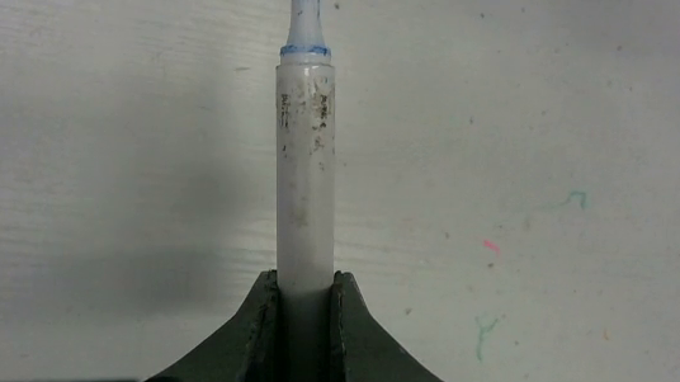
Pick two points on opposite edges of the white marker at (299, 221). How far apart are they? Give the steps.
Real span: about 1.3 cm
Edge pixels: (277, 221), (333, 221)
Apparent span = 333 - 277 = 56 px
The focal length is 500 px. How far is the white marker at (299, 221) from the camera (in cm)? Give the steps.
Depth = focal length * real span / apparent span = 500 * 1.3 / 56 = 11.6 cm
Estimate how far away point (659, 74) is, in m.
0.275
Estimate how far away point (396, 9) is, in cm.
20.3
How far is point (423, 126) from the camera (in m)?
0.218
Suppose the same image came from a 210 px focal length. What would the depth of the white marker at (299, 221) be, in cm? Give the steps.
Depth = focal length * real span / apparent span = 210 * 1.3 / 56 = 4.9 cm
